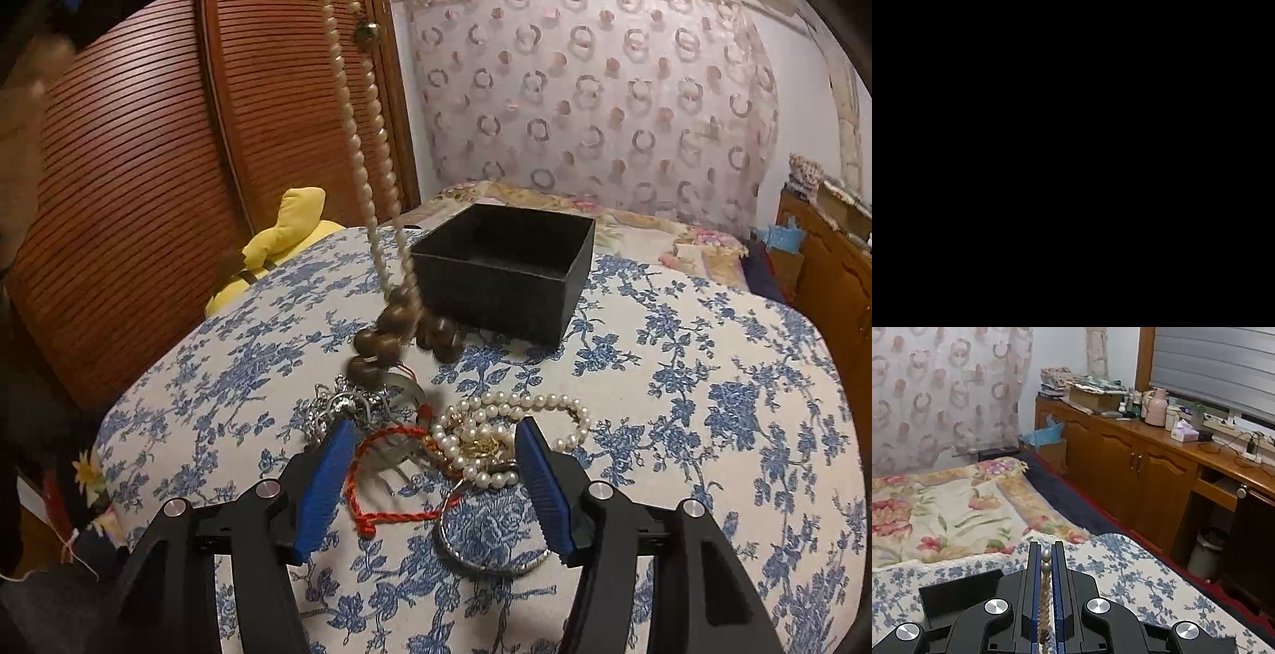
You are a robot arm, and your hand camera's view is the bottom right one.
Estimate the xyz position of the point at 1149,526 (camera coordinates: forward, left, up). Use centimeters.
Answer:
(166.7, -45.8, -21.4)

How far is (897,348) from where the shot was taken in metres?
1.491

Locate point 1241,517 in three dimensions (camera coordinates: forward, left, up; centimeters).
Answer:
(78.5, -52.8, -9.0)

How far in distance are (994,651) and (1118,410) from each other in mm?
1984

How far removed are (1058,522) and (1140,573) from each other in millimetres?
634

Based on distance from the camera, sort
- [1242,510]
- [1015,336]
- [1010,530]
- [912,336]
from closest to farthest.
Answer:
1. [1242,510]
2. [1010,530]
3. [912,336]
4. [1015,336]

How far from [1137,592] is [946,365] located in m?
1.972

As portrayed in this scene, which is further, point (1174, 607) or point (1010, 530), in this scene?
point (1010, 530)

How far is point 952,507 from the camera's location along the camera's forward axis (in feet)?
3.698

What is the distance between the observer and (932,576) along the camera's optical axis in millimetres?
740

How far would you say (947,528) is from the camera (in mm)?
1000

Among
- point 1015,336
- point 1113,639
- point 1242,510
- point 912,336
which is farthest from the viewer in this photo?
point 1015,336

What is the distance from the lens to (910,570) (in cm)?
72.3

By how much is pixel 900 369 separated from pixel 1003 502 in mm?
1300

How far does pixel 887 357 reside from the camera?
1.474m

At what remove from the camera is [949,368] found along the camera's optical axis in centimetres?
179.1

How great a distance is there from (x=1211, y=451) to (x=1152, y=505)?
1.514 feet

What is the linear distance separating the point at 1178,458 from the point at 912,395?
1.784 meters

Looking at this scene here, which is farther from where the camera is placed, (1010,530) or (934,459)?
(934,459)

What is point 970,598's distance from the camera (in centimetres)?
38.4

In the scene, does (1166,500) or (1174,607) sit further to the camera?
(1166,500)

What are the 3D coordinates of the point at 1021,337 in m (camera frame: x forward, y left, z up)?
(2.001, 0.391, 1.213)

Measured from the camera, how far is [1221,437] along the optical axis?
5.167ft
